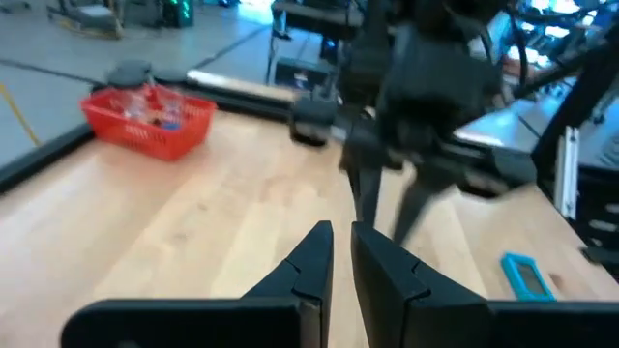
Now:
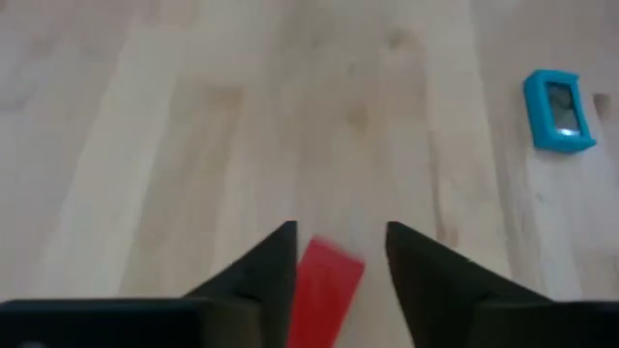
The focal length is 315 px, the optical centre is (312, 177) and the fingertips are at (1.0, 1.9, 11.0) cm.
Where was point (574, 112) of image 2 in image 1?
[538, 280]
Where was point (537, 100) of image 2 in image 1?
[511, 271]
